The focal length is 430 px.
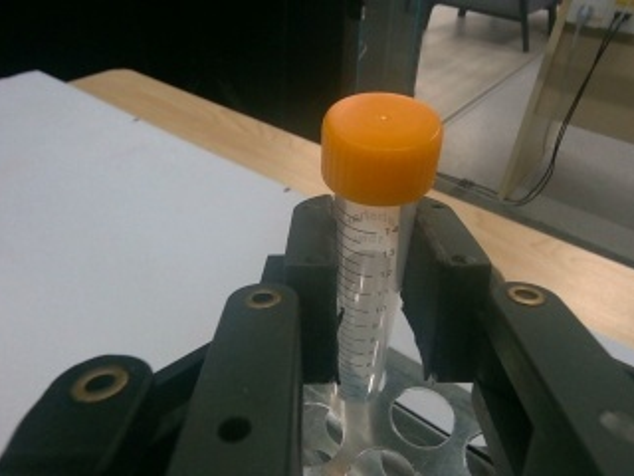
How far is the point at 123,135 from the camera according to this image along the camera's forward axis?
412mm

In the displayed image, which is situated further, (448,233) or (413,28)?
(413,28)

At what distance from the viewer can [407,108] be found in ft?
0.228

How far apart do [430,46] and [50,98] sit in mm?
2944

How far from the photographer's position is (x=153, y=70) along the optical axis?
4.483ft

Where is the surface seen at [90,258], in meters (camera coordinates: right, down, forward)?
(-0.146, 0.013, 0.285)

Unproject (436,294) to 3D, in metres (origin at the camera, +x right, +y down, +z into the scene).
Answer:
(0.021, 0.010, 0.075)

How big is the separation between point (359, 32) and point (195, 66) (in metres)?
0.568

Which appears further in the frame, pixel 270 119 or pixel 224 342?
pixel 270 119

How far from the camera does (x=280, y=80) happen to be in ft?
4.496

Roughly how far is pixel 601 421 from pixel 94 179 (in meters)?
0.381

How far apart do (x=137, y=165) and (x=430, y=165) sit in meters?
0.353

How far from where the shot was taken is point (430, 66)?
262.0cm

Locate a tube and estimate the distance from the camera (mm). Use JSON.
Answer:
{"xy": [371, 246], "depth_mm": 77}

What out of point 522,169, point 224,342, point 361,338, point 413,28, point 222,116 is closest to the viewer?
point 224,342

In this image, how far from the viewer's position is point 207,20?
4.587 feet

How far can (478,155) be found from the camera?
1.794 meters

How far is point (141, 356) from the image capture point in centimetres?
22.9
